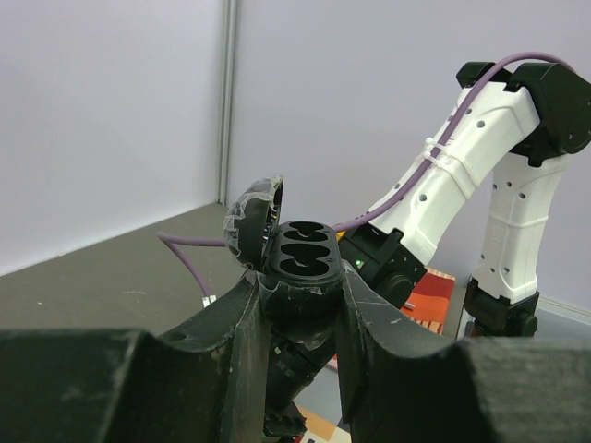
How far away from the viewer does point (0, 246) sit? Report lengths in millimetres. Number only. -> 626
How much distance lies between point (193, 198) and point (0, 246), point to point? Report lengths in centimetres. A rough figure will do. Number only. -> 47
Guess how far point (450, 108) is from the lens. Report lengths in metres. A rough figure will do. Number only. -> 0.75
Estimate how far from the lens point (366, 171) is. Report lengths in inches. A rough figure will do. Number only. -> 35
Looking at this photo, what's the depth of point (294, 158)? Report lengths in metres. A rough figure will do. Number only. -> 0.97
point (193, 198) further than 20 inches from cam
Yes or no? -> Yes
